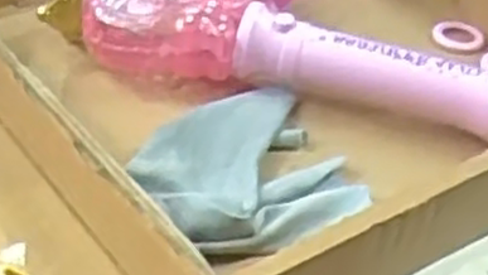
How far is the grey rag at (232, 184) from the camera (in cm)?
53.0
